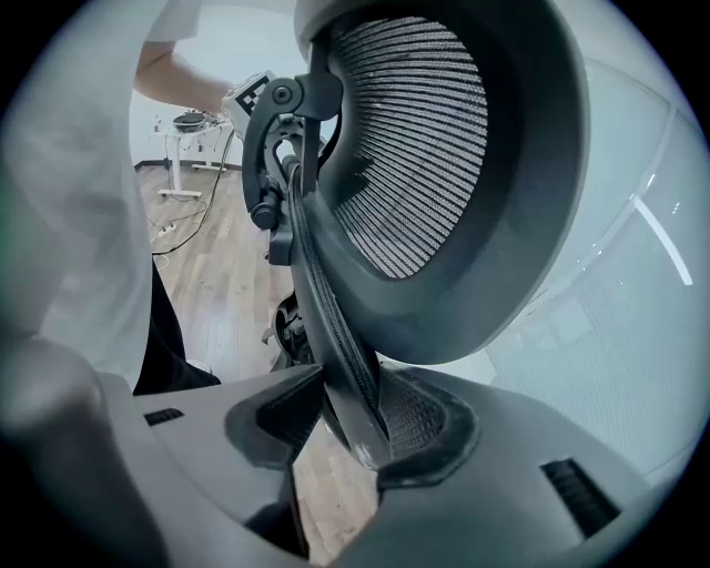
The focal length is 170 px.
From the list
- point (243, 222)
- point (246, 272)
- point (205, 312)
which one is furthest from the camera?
point (243, 222)

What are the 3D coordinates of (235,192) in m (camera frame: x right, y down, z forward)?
(-1.452, -1.078, 1.632)

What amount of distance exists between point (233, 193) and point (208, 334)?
1706 millimetres

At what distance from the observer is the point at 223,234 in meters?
1.210

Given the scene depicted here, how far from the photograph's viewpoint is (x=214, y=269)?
1.003m

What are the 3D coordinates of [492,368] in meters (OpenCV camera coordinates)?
(0.609, 0.391, 0.577)

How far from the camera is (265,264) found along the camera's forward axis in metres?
1.236

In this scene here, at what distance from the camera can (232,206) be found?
1.457m

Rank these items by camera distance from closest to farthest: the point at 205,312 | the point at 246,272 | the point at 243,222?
the point at 205,312, the point at 246,272, the point at 243,222

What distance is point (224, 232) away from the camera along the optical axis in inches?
48.27

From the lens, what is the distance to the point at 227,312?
890 millimetres

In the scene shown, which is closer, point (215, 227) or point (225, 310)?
point (225, 310)

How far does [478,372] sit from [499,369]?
4.57 inches

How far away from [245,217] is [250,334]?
1.212m

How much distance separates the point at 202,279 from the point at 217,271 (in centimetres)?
12.4

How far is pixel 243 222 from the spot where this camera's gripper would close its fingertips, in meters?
1.806

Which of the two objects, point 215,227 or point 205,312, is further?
point 215,227

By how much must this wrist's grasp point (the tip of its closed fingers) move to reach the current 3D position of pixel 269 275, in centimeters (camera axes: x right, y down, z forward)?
(-65.2, -9.7, 108.2)

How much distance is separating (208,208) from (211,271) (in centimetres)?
86.4

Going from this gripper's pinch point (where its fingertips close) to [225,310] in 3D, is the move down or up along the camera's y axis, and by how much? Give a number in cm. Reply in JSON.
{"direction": "down", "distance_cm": 12.6}

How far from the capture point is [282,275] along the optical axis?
1.242 m

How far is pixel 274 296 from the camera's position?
3.631 feet

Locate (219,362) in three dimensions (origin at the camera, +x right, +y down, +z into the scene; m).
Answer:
(-0.738, 0.436, 0.705)

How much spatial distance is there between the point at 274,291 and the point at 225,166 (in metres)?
2.298

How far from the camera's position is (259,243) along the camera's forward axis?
133.6 centimetres

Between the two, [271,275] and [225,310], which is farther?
[271,275]
